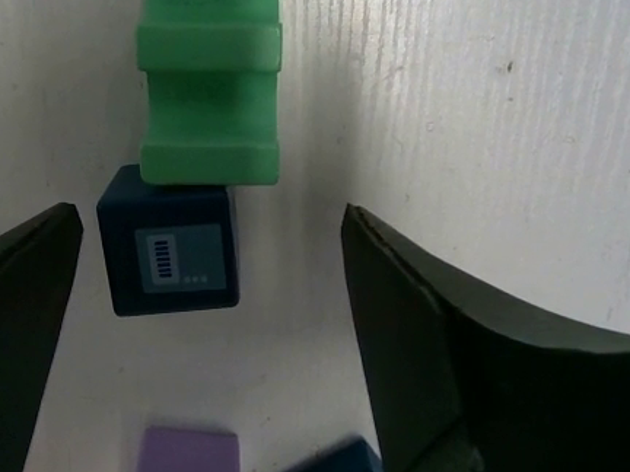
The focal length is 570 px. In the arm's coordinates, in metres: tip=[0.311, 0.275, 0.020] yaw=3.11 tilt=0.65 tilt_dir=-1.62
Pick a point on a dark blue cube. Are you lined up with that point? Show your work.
Dark blue cube: pixel (169, 258)
Where the gripper would land if lowered vertically: (209, 219)
Gap right in the image ≈ -0.008 m
Gap up in the image ≈ -0.001 m
Image right, in the arm's axes = (cos(yaw), sin(yaw)) = (cos(3.11), sin(3.11)) = (-1.000, 0.032)
Image up, in the arm's axes = (-sin(yaw), cos(yaw)) = (-0.032, -1.000)
Move = gap right · image right + gap up · image up = -0.008 · (-1.000, 0.032) + (-0.001) · (-0.032, -1.000) = (0.008, 0.001) m
Target = tip + move = (0.311, 0.275) + (0.008, 0.001) = (0.319, 0.276) m
Length of the move = √(0.008² + 0.001²) = 0.008 m
Lined up (within 0.02 m)? 0.008 < 0.02, so yes
